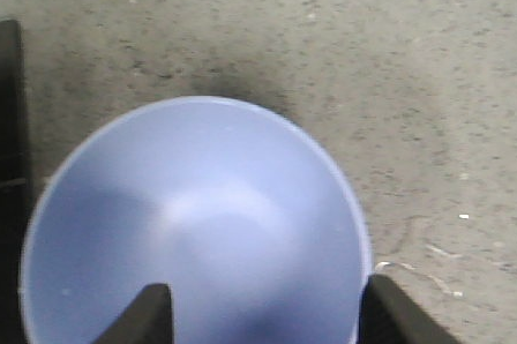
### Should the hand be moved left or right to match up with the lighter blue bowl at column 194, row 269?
left

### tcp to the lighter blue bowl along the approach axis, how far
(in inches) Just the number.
6.4

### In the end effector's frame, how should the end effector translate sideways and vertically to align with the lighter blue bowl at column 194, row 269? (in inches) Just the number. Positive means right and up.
[-1.5, -3.4]

